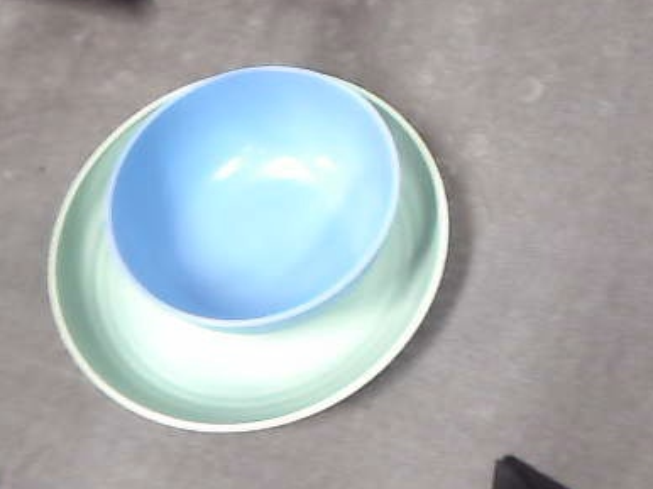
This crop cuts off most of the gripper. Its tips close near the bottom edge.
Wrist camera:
how far forward must the claw go to be level with the bowl at pixel (252,197)
[inches] Roughly is fine.

Approximately 12 in.

